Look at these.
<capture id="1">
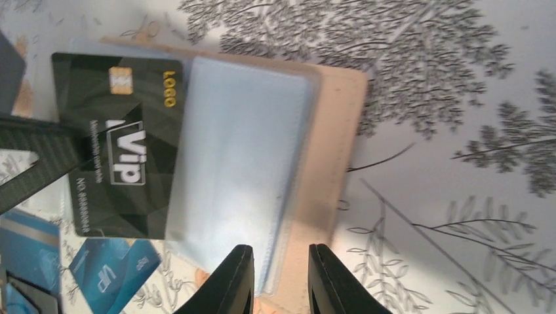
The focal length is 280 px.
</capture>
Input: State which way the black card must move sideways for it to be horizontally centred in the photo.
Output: right
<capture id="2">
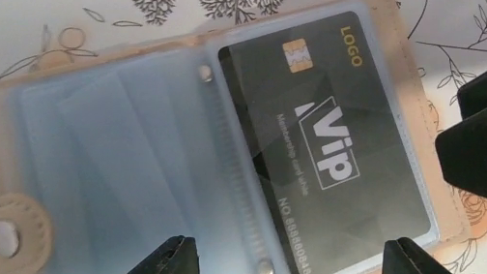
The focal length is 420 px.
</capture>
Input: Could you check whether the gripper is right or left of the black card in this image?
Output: left
